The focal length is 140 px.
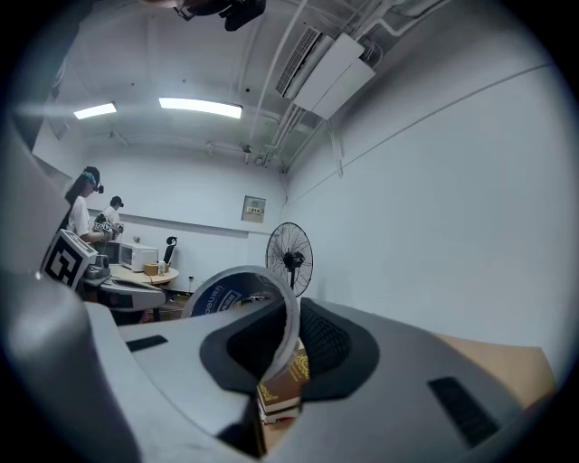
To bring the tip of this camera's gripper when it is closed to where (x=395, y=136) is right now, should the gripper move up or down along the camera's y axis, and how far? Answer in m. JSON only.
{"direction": "up", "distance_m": 0.841}

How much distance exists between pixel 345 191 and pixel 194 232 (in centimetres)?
270.7

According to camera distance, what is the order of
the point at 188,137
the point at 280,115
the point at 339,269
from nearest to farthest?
1. the point at 339,269
2. the point at 280,115
3. the point at 188,137

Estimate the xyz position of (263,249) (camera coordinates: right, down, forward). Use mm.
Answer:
(-597, 377, 2848)

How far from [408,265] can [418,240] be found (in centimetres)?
17.0

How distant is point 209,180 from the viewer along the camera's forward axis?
2.47m

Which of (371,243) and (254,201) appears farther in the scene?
(254,201)

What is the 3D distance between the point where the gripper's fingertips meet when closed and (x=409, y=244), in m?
1.00

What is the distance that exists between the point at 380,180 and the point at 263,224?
2323mm

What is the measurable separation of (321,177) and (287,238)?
3.411ft

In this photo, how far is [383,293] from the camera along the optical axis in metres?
0.84

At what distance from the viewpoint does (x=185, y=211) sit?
2256 mm

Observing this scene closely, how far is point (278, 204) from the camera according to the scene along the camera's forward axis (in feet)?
9.95

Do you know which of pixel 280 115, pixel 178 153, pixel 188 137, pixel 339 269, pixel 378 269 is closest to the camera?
pixel 378 269

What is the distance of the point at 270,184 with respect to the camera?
299.1cm

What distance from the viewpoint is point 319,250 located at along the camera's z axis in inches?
65.45

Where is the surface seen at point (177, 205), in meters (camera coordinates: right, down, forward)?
(-2.239, -0.505, 2.202)

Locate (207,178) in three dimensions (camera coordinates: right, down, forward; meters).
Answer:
(-1.737, -1.092, 2.456)

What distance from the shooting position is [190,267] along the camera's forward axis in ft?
7.43

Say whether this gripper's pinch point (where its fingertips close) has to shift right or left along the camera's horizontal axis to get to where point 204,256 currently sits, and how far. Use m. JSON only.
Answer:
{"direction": "left", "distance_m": 1.700}

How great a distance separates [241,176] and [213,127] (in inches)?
44.78

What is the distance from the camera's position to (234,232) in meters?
2.68

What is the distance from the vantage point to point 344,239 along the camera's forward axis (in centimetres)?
131.2

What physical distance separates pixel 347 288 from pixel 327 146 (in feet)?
6.06

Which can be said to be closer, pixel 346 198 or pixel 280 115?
pixel 346 198

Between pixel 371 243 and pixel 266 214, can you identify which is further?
pixel 266 214

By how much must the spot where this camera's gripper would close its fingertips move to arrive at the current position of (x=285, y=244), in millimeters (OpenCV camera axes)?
(-60, 85, 1304)
